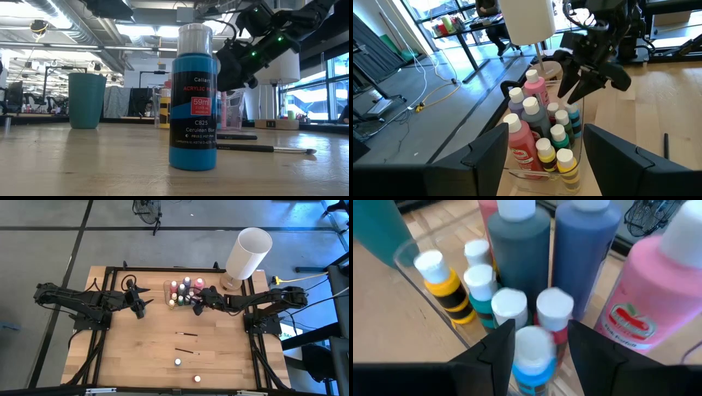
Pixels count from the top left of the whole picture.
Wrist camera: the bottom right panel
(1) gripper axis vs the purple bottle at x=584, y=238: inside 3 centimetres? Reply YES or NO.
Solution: NO
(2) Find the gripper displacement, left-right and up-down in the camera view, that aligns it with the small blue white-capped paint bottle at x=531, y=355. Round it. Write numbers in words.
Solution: left by one centimetre; down by two centimetres
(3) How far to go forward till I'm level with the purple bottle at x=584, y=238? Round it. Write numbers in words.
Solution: four centimetres
